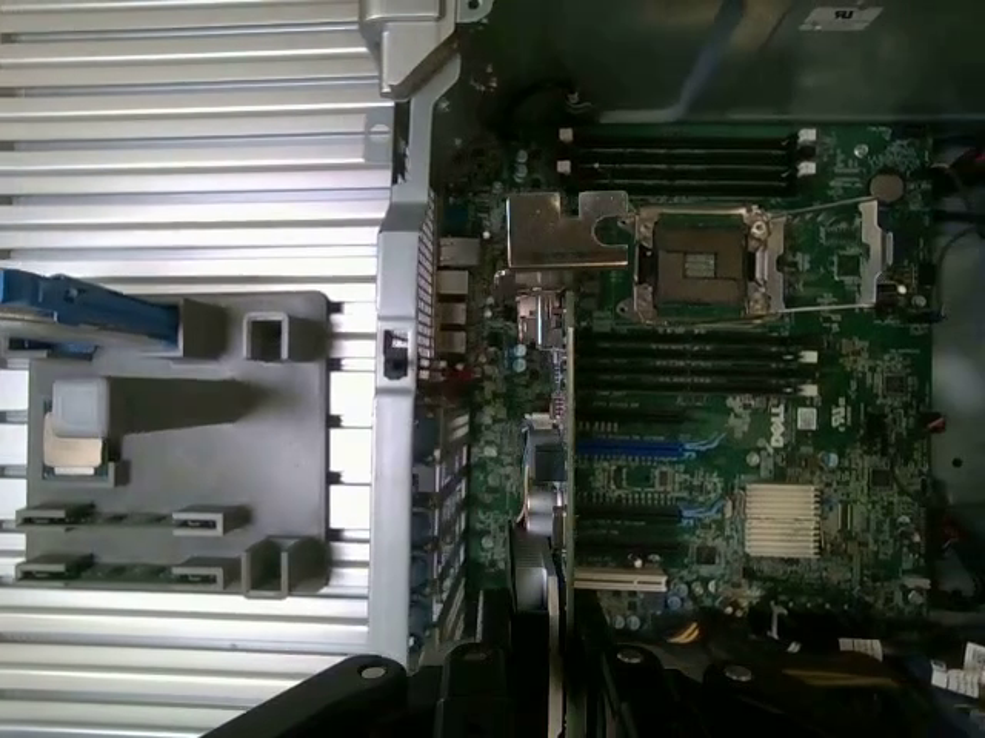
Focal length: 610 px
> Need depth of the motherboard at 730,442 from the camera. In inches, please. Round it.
15 in.
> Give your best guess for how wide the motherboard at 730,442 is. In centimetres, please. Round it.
28 cm.
